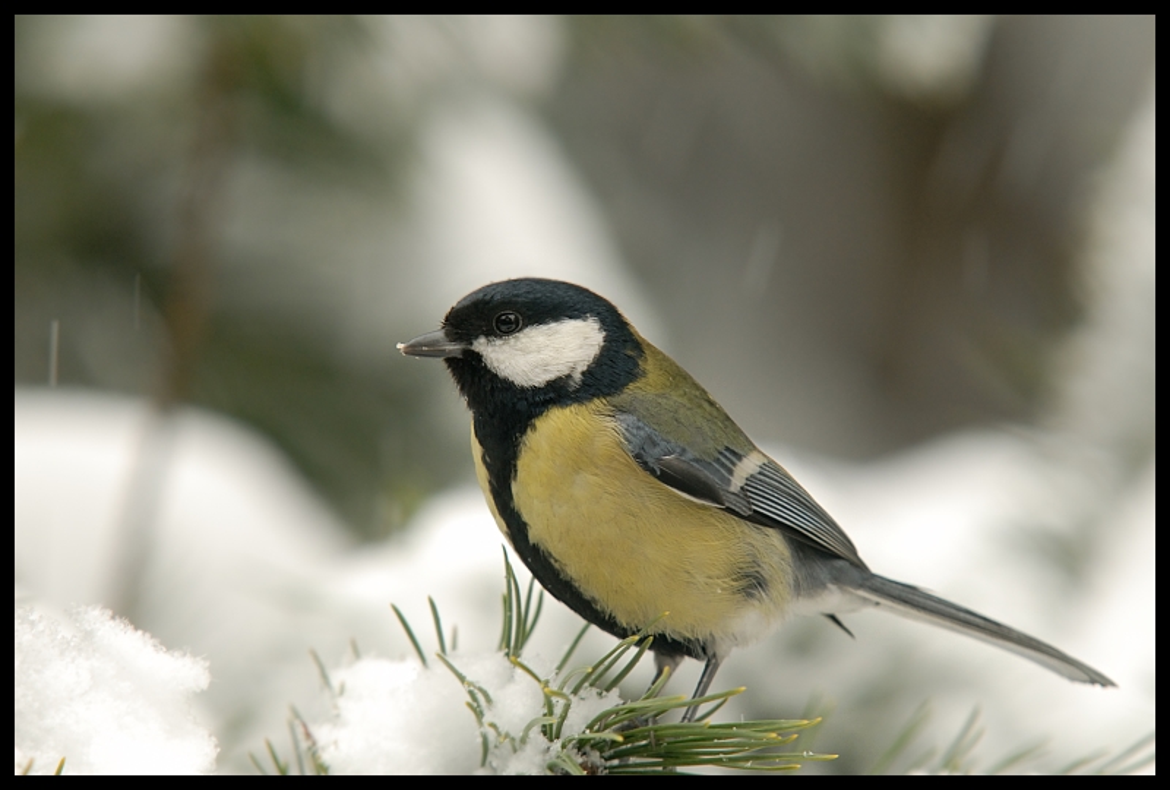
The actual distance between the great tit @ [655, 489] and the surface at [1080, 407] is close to 13.2cm.
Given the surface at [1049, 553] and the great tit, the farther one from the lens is the surface at [1049, 553].
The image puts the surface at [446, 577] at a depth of 26.9cm.
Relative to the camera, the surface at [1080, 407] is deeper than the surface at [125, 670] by 14.0cm.
